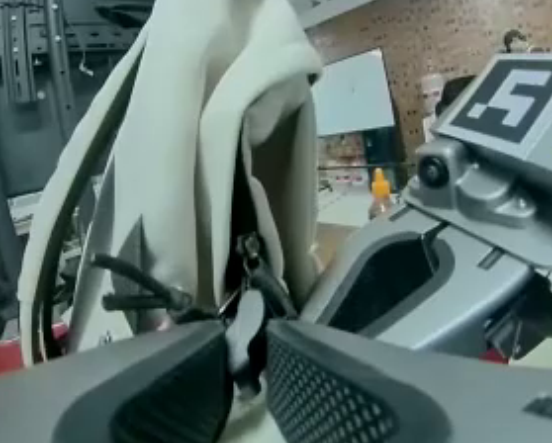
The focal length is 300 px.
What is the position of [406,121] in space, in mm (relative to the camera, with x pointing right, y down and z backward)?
(1934, -1405, -4053)

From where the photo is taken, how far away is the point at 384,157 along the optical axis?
13.146ft

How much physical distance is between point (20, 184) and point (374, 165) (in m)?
4.136

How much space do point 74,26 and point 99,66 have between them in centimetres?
15.3

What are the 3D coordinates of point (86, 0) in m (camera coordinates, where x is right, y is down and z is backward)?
(-0.643, -0.736, -0.719)

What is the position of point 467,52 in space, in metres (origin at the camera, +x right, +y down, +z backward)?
(2.616, -2.127, -3.241)

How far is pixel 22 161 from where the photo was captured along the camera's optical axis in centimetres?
65.0

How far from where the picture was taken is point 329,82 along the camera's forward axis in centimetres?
390.7

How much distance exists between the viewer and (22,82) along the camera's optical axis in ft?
1.914

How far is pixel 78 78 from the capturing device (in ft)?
2.195

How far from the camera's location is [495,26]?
2.891m

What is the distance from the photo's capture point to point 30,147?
65.9 cm

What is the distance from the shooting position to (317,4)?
4102mm

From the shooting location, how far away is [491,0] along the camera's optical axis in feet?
9.122
